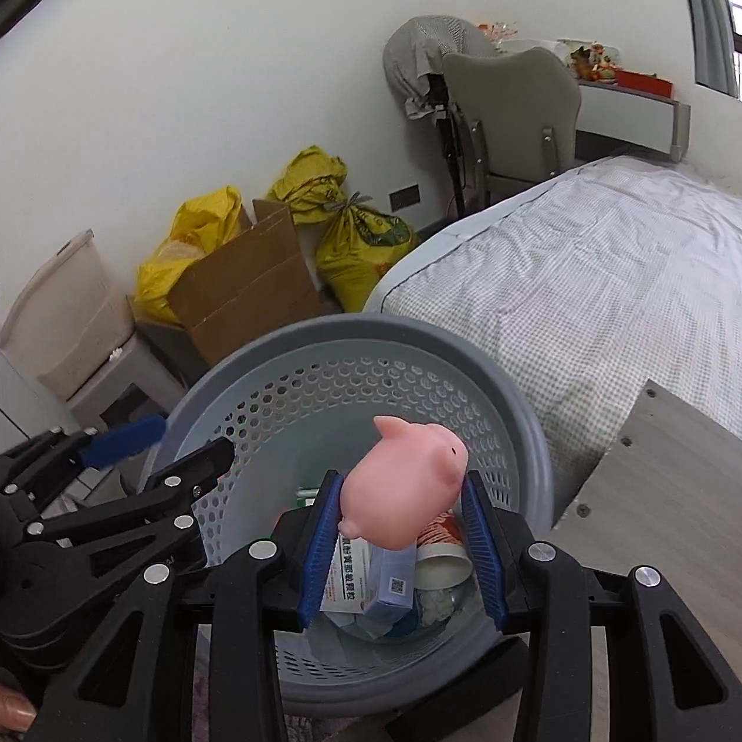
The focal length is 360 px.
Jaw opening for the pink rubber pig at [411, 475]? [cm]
The pink rubber pig at [411, 475] is approximately 3 cm in width.

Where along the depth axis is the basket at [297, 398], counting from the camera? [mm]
In this image, the depth of the basket at [297, 398] is roughly 311 mm.

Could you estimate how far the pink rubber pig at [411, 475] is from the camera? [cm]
From where the picture was taken, the pink rubber pig at [411, 475] is about 11 cm away.

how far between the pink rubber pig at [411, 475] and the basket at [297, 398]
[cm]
The direct distance between the pink rubber pig at [411, 475] and the basket at [297, 398] works out to 23 cm.

